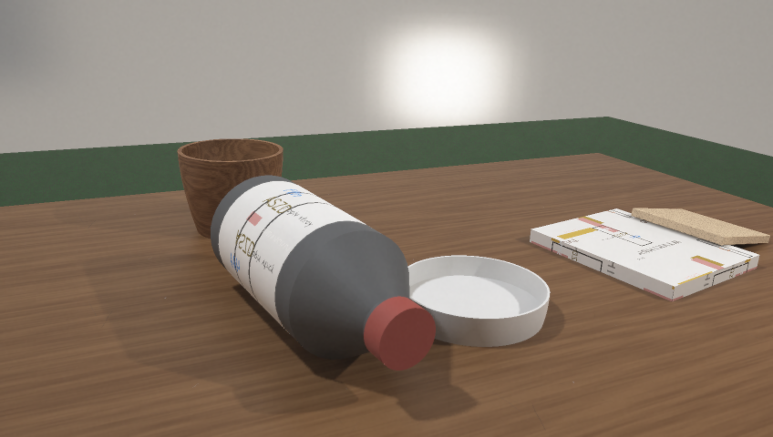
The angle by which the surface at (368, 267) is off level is 34 deg.
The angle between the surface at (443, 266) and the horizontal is 86 deg.
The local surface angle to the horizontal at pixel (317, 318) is 90 deg.
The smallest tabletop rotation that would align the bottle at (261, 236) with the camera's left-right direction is 57 deg.
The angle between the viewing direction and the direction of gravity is 71 deg.
